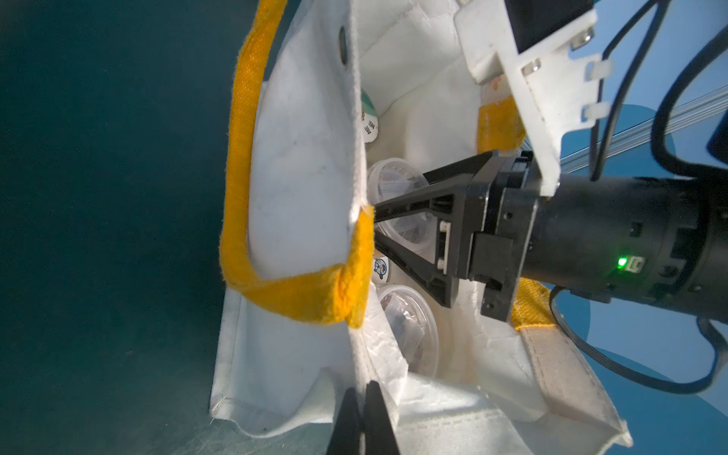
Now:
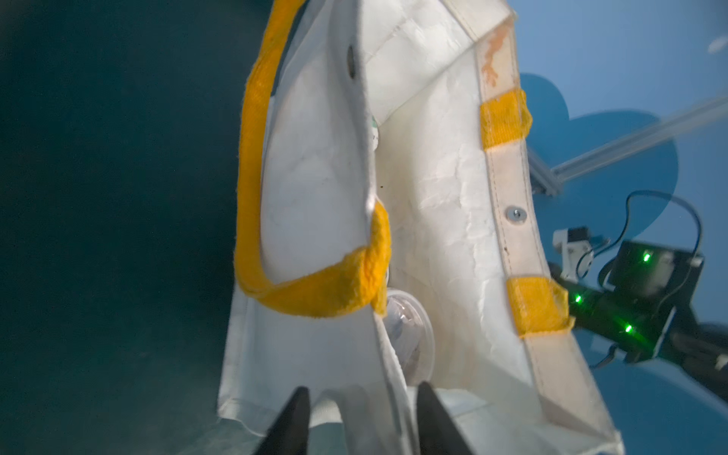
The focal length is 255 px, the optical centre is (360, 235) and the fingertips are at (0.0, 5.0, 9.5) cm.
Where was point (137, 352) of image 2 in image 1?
[123, 351]
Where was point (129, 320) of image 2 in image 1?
[114, 317]
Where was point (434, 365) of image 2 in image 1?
[438, 362]
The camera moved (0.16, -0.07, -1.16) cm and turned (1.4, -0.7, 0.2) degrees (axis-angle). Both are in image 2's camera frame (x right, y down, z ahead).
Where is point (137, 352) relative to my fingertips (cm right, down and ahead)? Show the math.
In image 1: (123, 351)
Lens distortion: small
With the camera's turn undone = (123, 351) rotated by (-1.4, 0.7, -0.2) degrees = (126, 358)
Disparity in x = 126 − 137 = -11 px
Pixels from centre = 126 − 360 = -234 px
Depth = (focal length × move right − pixels from centre × move ahead) / disparity = (255 × 0.16 − (-234) × (-1.16)) / (-11) = (40.8 − 271.44) / (-11) = -230.64 / (-11) = 21.0 cm
Right of the camera ≈ -18.5 cm
Down from the camera ≈ 9.0 cm
From the fingertips = (right, down, depth) − fingertips = (-18.5, 9.0, 21.0) − (0.0, 5.0, 9.5) = (-18.5, 4.0, 11.5) cm
Between the fingers? no
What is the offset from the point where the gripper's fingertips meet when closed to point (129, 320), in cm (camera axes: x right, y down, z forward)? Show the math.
In image 1: (114, 317)
Lens distortion: small, but non-square pixels can throw off triangulation
Estimated depth ≈ 20.2 cm
Right of the camera ≈ -18.4 cm
Down from the camera ≈ 6.3 cm
From the fingertips = (right, down, depth) − fingertips = (-18.4, 6.3, 20.2) − (0.0, 5.0, 9.5) = (-18.4, 1.3, 10.7) cm
Between the fingers? no
